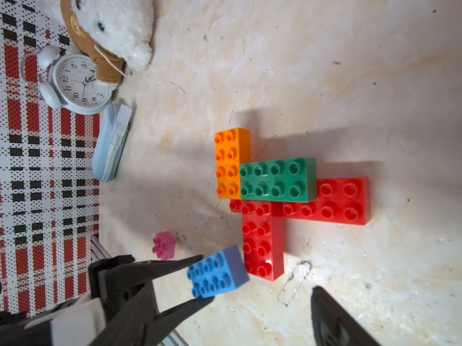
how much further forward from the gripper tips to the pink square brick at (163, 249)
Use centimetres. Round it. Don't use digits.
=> Nineteen centimetres.
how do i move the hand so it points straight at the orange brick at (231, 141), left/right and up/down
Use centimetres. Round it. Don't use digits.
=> Right: zero centimetres; up: three centimetres.
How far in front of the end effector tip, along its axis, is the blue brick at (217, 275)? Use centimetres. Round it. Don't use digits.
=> Seven centimetres.
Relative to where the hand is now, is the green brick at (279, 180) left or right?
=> Right.
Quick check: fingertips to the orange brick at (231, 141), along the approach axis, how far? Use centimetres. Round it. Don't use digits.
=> Thirteen centimetres.
